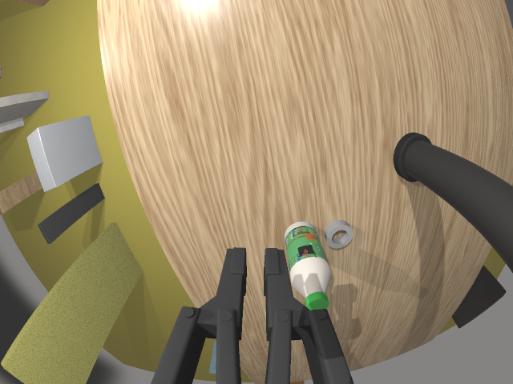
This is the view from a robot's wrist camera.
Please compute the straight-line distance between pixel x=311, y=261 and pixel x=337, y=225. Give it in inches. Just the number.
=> 4.4
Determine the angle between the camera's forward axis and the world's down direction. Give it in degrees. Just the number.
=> 24
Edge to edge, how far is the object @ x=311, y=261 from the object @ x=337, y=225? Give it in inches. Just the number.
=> 0.6
